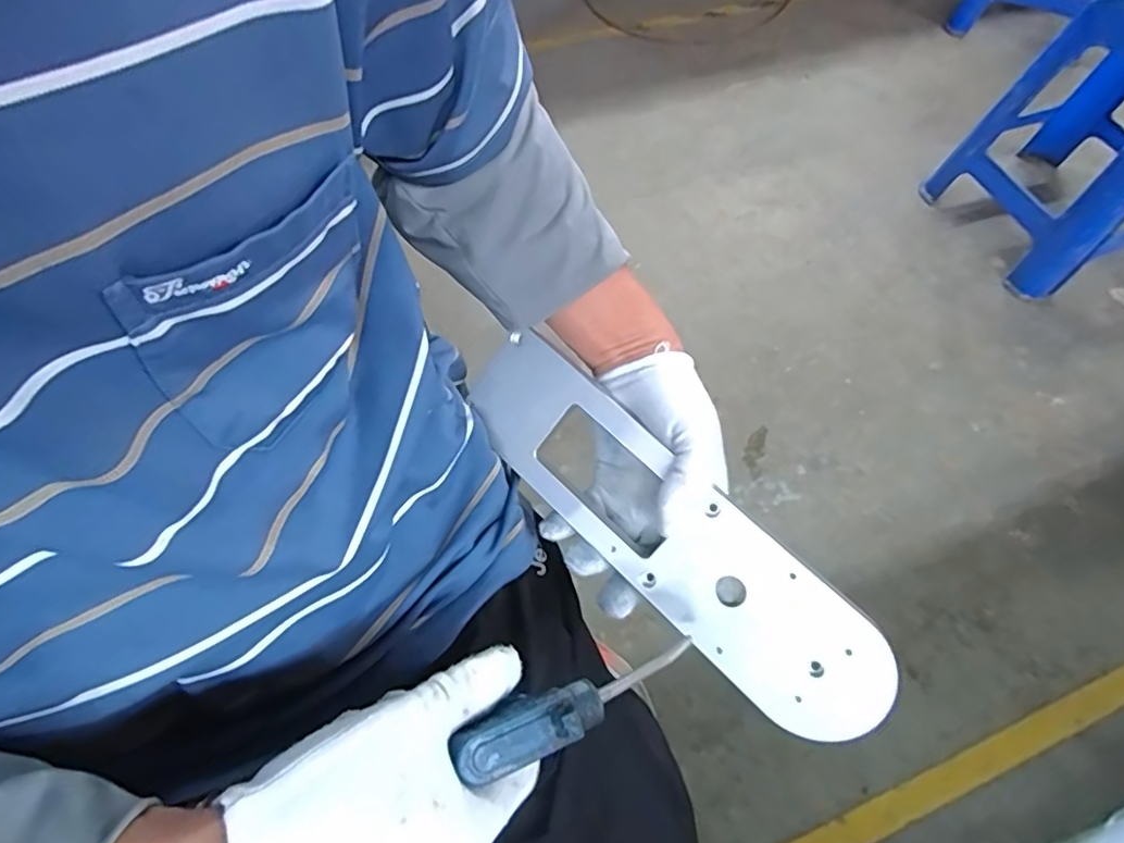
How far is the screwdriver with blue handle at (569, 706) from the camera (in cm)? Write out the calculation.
Edge pixels: (451, 759), (689, 646)
Real size: about 11.5 cm
Size in pixels = sqrt((689 - 451)^2 + (759 - 646)^2) = 263 px
Focal length: about 630 px
Distance from the camera = focal length * real size / size in pixels = 630 * 11.5 / 263 = 27.5 cm
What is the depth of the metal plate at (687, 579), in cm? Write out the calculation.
Edge pixels: (483, 369), (883, 721)
Real size: about 32.6 cm
Size in pixels = sqrt((883 - 483)^2 + (721 - 369)^2) = 533 px
Distance from the camera = focal length * real size / size in pixels = 630 * 32.6 / 533 = 38.5 cm
